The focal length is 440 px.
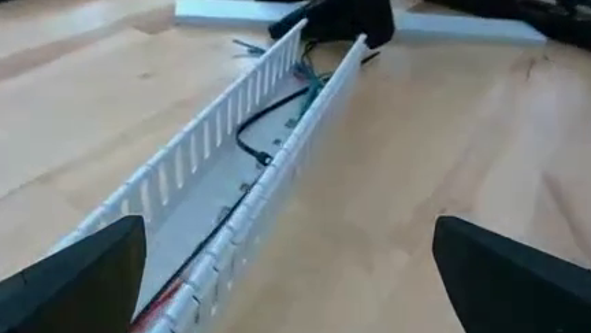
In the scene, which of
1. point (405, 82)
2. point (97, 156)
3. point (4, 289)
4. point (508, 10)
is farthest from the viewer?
point (508, 10)

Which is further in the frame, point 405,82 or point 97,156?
point 405,82

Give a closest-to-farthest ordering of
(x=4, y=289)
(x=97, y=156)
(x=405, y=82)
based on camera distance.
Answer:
(x=4, y=289)
(x=97, y=156)
(x=405, y=82)

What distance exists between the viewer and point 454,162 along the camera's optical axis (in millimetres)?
313

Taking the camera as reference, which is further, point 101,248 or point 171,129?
point 171,129

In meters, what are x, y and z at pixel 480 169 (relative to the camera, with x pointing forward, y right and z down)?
(0.313, 0.124, 0.002)

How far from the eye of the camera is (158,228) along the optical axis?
225mm

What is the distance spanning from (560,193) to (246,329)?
0.751 ft

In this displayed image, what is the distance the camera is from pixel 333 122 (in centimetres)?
32.2

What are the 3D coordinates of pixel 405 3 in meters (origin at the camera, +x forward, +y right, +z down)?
(0.568, 0.137, -0.205)

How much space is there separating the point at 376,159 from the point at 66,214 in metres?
0.194

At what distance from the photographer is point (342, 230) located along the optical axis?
247mm

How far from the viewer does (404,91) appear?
383 mm

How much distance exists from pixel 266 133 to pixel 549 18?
0.413m

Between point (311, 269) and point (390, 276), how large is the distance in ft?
0.132

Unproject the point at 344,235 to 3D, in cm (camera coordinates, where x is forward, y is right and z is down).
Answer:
(24.5, 2.6, 3.7)

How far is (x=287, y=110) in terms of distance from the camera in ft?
1.087

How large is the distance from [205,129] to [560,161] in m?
0.255

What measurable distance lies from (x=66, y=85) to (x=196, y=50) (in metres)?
0.117

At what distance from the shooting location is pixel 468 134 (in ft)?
1.125

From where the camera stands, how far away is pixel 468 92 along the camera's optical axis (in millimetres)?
398

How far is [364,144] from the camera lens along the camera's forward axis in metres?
0.312

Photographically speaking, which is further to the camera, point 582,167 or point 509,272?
point 582,167
